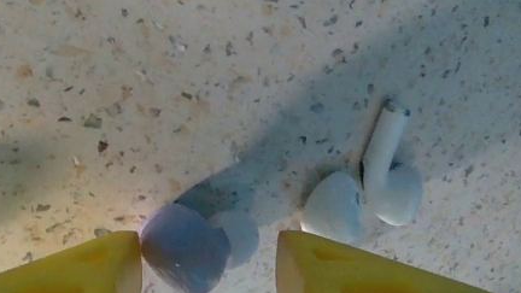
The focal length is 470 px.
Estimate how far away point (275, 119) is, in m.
0.105
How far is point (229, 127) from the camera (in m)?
0.100
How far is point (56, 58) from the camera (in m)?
0.081
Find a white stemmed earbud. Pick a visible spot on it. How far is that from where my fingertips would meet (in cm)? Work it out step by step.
Where the fingertips would meet: at (208, 255), depth ~ 9.3 cm
White stemmed earbud: at (391, 183), depth ~ 11.7 cm
Forward = object depth - fingertip depth = 11.7 - 9.3 = 2.4 cm
Right of the fingertips ~ 4.6 cm
Down from the fingertips ~ -0.9 cm
Straight-line distance = sqrt(forward**2 + right**2 + down**2) = sqrt(2.4**2 + 4.6**2 + (-0.9)**2) = 5.3 cm
